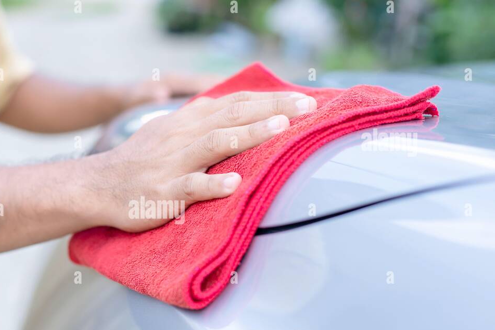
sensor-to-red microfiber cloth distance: 77cm
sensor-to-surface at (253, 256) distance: 78cm
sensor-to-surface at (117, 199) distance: 84cm
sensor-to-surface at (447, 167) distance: 75cm
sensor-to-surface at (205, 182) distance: 80cm
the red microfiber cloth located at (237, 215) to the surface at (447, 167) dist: 16cm
